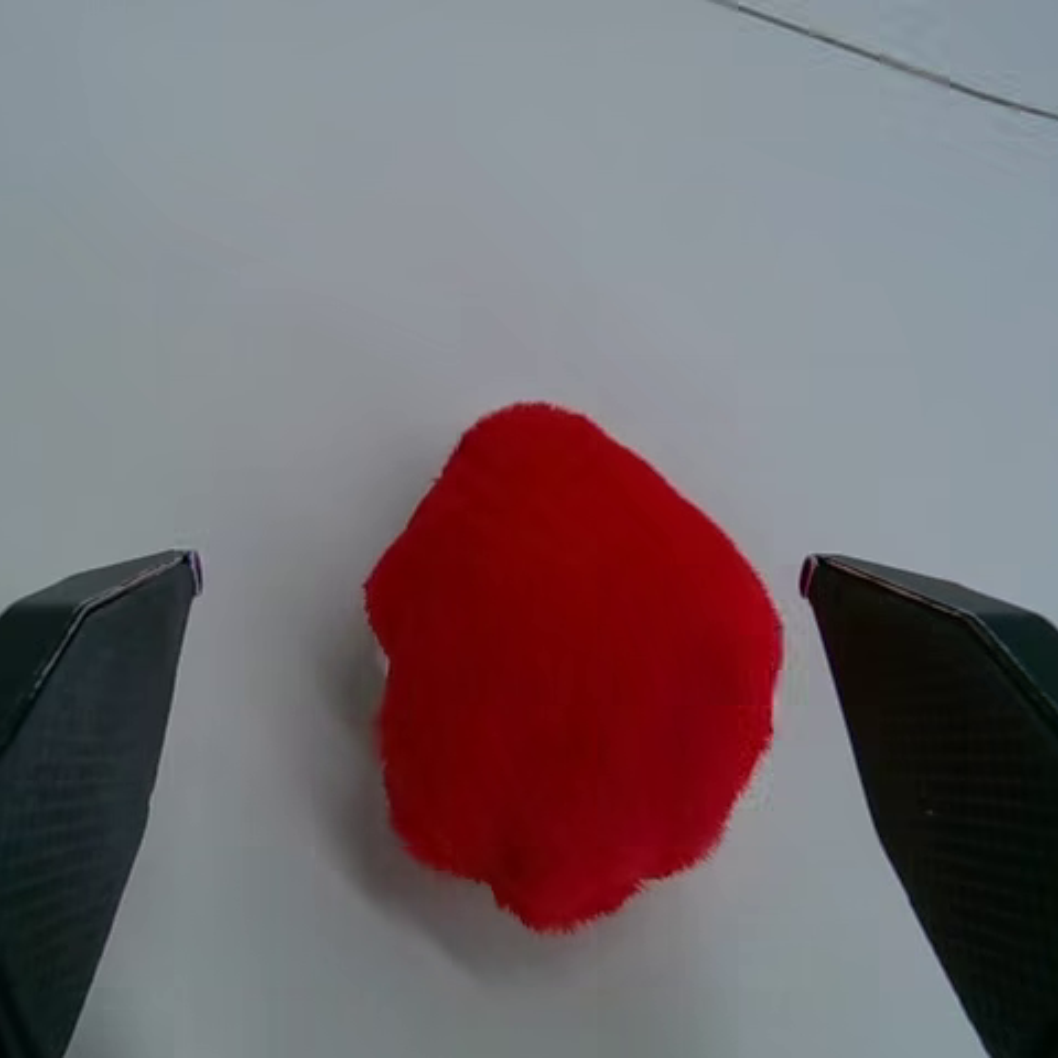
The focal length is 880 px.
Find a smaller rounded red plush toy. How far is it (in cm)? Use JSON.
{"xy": [576, 633], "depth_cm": 11.9}
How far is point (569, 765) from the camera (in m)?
0.11
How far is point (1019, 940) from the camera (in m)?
0.07
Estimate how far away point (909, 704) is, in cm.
8.0
